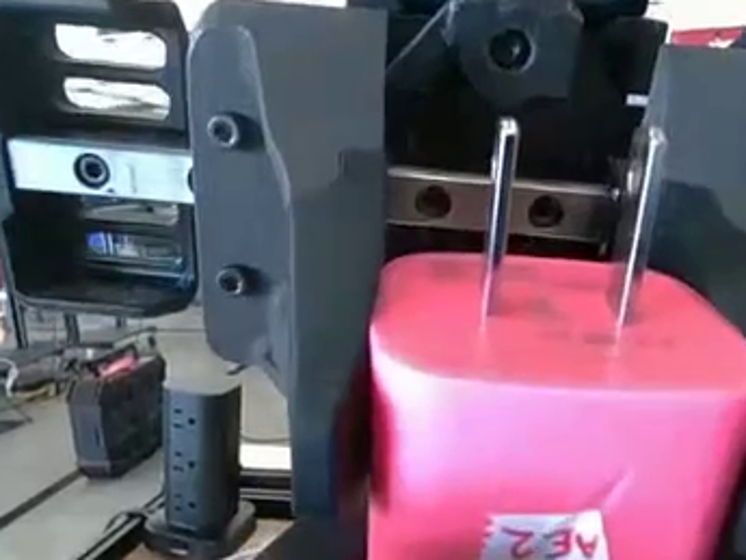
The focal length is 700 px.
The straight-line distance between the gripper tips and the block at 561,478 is 4.9 cm.
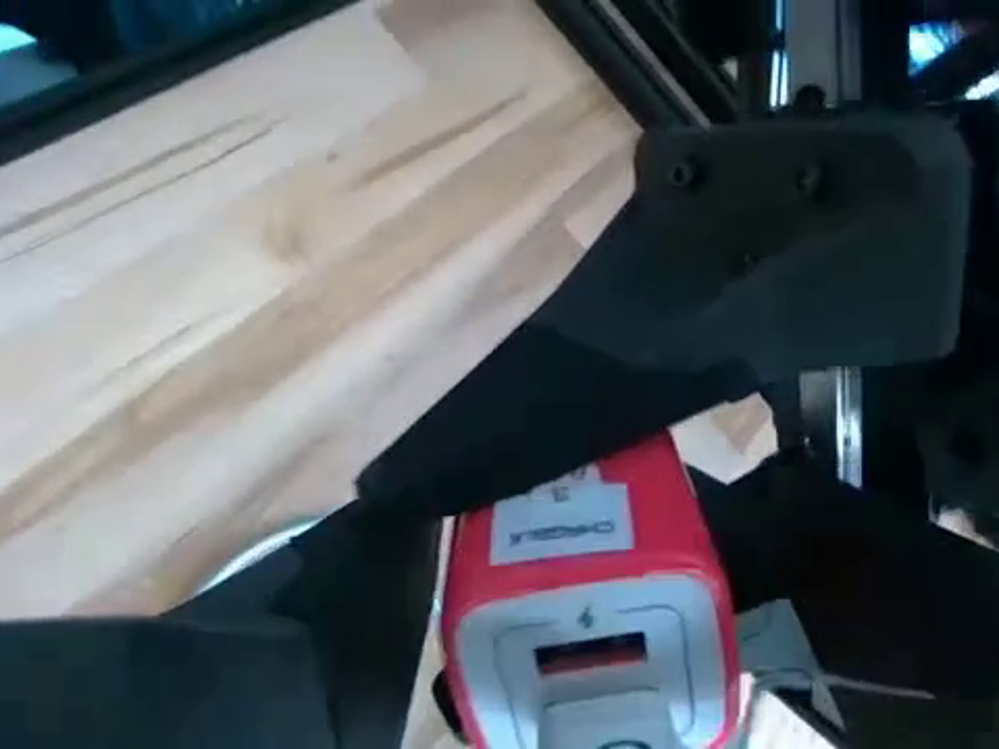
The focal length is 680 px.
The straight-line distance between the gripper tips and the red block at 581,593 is 4.0 cm.
